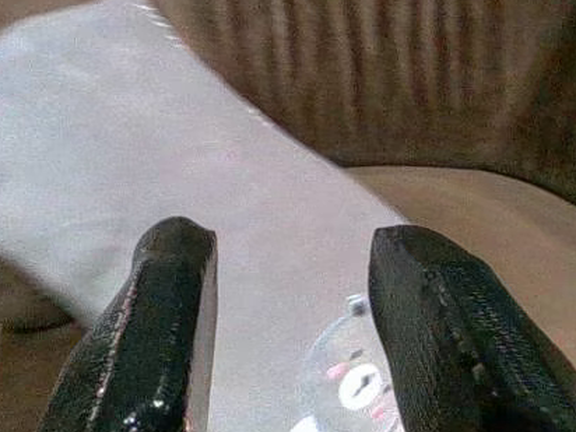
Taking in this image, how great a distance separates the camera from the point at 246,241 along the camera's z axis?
0.360 meters

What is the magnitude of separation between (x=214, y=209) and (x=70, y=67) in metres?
0.138

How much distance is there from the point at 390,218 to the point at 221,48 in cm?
26.2

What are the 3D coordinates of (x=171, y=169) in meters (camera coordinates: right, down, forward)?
(-0.075, -0.030, 0.358)

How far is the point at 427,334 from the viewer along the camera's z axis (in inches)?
3.02

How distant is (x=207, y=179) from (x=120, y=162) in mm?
56

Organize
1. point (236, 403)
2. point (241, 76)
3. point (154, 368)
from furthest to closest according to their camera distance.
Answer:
point (241, 76) → point (236, 403) → point (154, 368)

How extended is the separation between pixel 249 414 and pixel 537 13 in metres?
0.475

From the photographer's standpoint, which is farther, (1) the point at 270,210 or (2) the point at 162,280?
(1) the point at 270,210

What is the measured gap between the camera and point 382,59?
60.6cm

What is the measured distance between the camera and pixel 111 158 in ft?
1.153

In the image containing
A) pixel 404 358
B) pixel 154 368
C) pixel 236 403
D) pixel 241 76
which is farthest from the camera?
pixel 241 76

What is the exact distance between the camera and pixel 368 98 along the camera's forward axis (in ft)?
2.061

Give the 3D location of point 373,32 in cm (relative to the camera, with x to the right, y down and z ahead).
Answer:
(8.9, -19.1, 59.3)

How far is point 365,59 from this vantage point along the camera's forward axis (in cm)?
60.5

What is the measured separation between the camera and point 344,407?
1.128 ft

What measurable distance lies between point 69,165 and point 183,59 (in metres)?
0.137

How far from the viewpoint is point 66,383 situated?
0.061m

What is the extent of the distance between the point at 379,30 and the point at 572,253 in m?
0.301

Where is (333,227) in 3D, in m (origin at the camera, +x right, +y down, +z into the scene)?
(0.030, 0.008, 0.395)

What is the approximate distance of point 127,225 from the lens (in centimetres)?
34.8

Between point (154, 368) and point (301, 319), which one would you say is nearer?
point (154, 368)

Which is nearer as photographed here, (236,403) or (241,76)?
(236,403)
